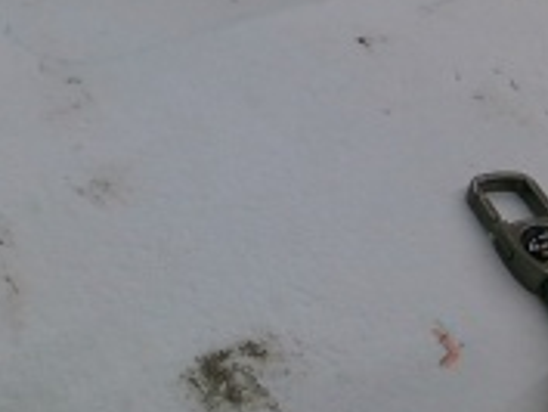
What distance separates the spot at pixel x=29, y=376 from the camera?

roughly 15.7 centimetres

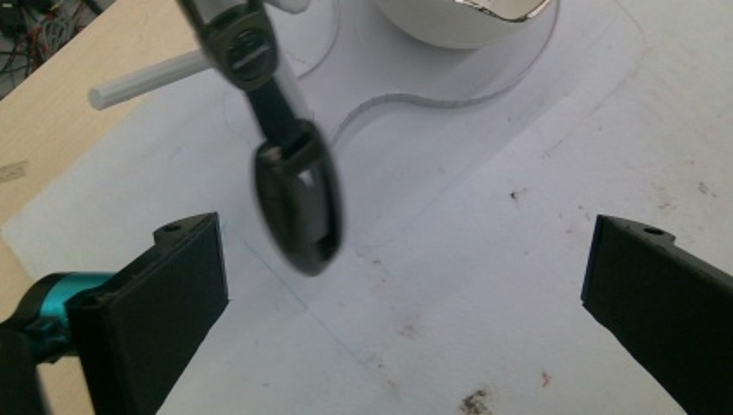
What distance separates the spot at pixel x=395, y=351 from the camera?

roughly 27.6 centimetres

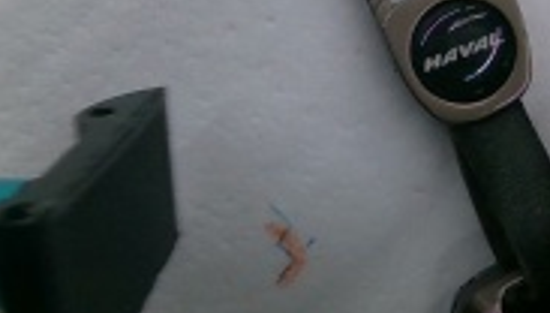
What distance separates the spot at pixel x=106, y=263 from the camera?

roughly 7.6 centimetres

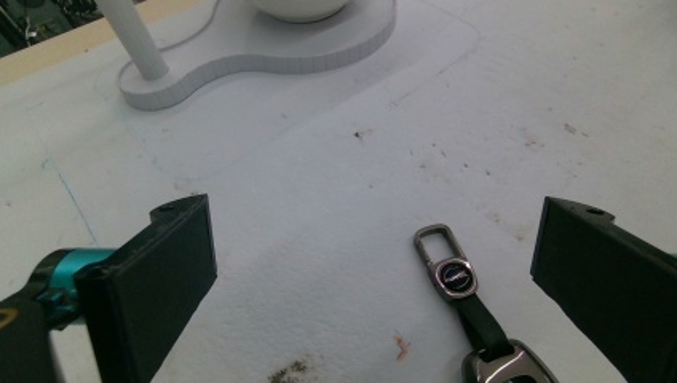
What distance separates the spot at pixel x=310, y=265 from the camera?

roughly 19.1 centimetres

